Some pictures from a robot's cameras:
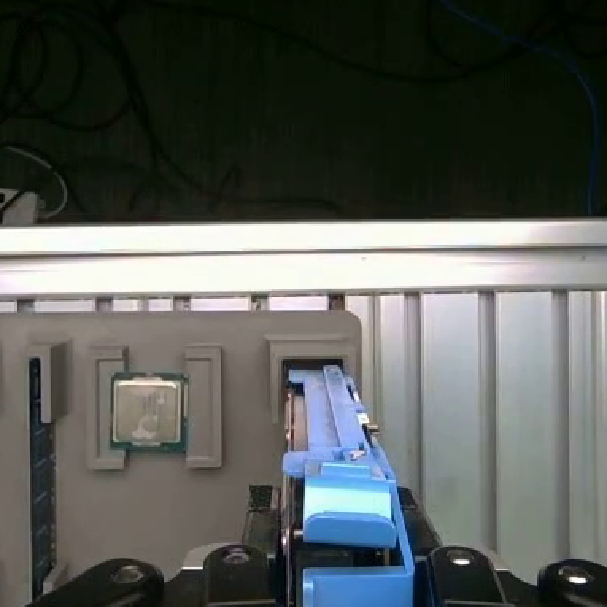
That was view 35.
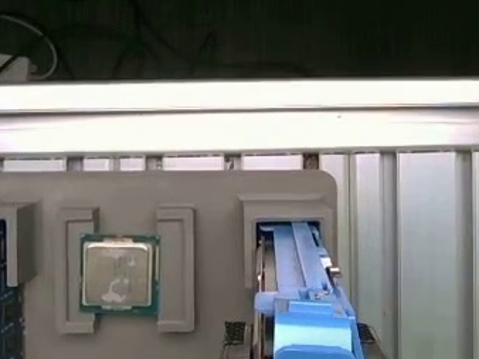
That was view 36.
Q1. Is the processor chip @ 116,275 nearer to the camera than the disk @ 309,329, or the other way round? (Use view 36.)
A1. the disk

